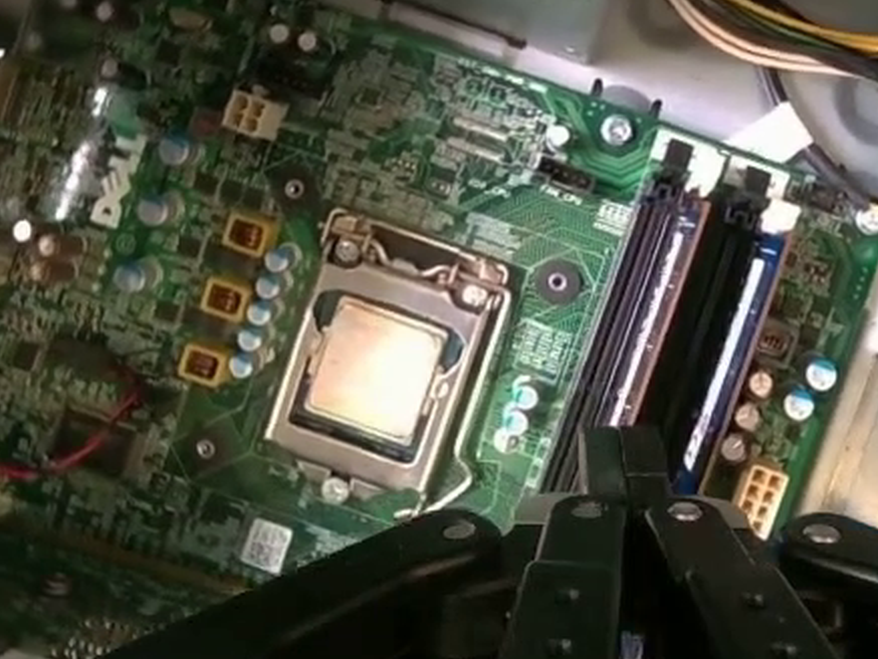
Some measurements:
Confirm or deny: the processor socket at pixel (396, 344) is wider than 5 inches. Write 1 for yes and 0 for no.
0
